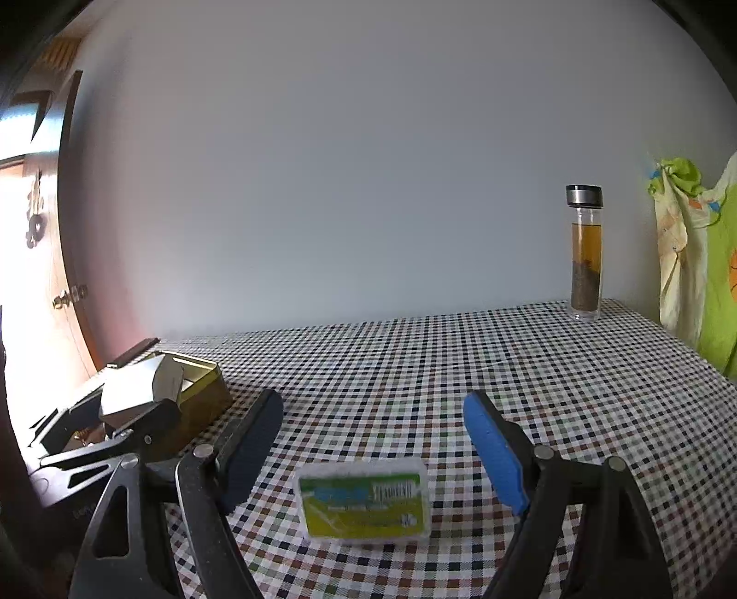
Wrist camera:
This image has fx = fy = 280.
> How far away from the viewer does the book at (138, 392) sit (mm)? A rough figure will do.
131
> how far away is the tin at (203, 396) from the camera in this shot
Report lengths in mm. A rough figure will do.
258
> Distance of the green label at (364, 498) from the lens (mm)? A rough figure will do.
122
> From where this photo was taken, how far away is the surface at (158, 265) (mm)? A rough figure will do.
558
> does the surface at (482, 537) sit closer to the lens than the surface at (285, 174) does
yes
> How far is the surface at (323, 356) from where the picture was taken (mm)? A rough figure will do.
401
> What's the camera's distance to the surface at (579, 195) (mm)? A rough figure will do.
307
